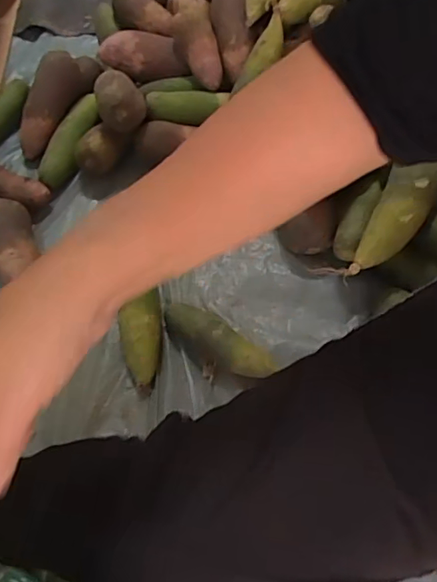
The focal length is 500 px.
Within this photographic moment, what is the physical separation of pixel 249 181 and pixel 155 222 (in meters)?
0.05

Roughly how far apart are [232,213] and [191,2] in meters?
0.74

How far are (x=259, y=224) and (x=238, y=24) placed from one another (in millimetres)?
643

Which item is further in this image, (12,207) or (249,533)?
(12,207)

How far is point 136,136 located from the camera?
0.81 meters

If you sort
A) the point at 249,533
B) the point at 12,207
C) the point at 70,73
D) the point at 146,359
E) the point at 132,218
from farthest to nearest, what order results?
the point at 70,73 > the point at 12,207 > the point at 146,359 > the point at 249,533 > the point at 132,218

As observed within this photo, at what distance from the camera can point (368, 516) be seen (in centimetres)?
27.4

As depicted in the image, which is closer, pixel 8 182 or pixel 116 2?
pixel 8 182

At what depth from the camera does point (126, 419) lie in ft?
2.12

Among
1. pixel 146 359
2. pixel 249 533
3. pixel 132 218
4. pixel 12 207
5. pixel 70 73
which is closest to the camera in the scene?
pixel 132 218

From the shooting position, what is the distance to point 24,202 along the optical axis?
2.501ft

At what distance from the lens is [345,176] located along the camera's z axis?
0.912ft

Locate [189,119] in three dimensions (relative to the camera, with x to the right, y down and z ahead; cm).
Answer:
(-4.7, -28.1, 80.9)

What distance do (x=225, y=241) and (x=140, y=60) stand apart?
680 mm

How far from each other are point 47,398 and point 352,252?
50.7 cm

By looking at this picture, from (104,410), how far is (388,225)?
0.43 metres

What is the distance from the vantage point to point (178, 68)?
849 millimetres

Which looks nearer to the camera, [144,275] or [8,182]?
[144,275]

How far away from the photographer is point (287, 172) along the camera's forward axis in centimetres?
25.7

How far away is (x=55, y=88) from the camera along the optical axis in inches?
31.95

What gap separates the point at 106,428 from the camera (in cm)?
63.8

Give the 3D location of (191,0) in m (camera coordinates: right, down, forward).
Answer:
(-0.047, -0.506, 0.852)

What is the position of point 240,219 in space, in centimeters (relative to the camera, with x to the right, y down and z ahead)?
(1.2, -3.8, 26.6)
